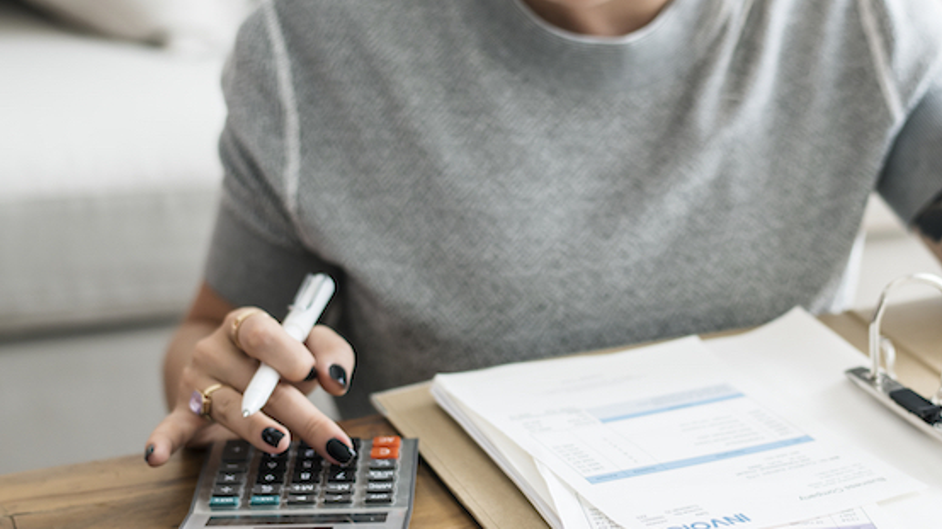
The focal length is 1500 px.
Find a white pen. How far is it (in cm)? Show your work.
Position in the image: (296, 330)
Edge pixels: (244, 415), (325, 274)
Apparent size = sqrt((325 - 244)^2 + (415 - 274)^2) = 163 px
Real size: about 10.5 cm
Depth = focal length * real size / apparent size = 1500 * 10.5 / 163 = 96.6 cm
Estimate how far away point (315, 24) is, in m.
1.162
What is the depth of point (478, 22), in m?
1.175
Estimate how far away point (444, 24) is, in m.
1.175
